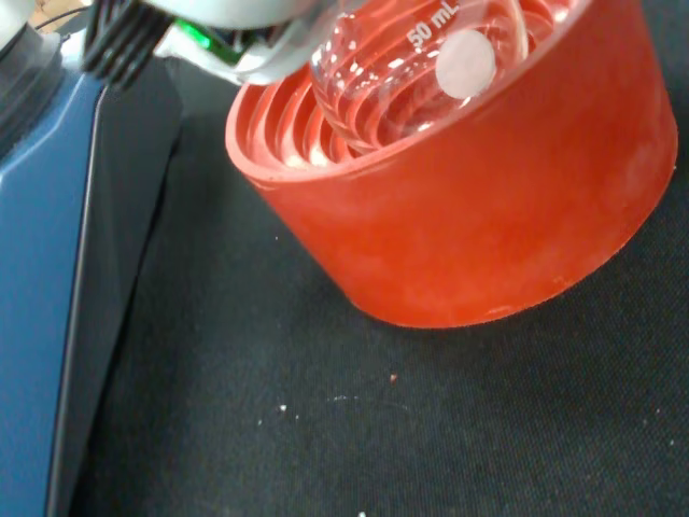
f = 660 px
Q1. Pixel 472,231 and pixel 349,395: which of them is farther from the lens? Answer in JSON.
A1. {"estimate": "pixel 349,395"}

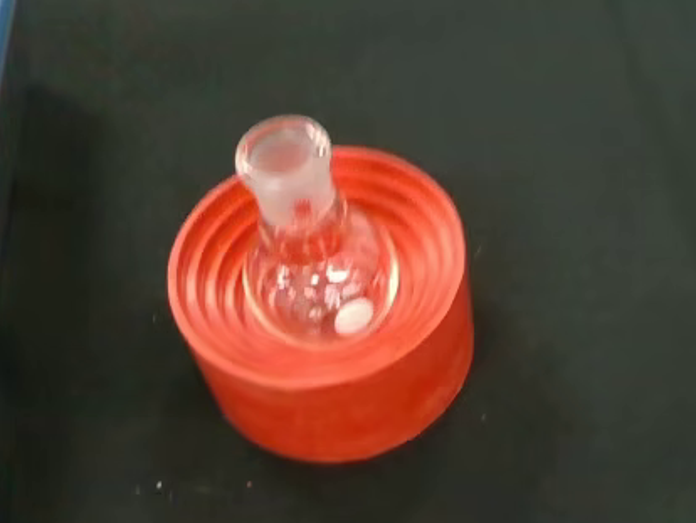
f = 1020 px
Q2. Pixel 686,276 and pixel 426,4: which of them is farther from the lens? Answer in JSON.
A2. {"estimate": "pixel 426,4"}

